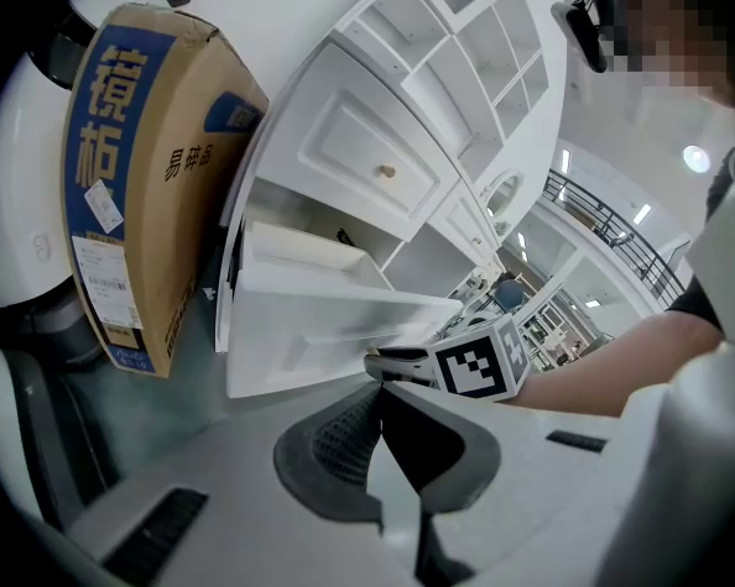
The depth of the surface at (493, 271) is 1544 millimeters.
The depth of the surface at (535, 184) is 1491 millimeters.
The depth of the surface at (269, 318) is 142 millimeters.
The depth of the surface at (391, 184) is 335 millimeters.
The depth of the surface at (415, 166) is 322 millimeters.
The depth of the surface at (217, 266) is 679 millimeters.
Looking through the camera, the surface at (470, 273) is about 898 millimeters away.
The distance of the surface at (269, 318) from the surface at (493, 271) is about 1899 millimeters.
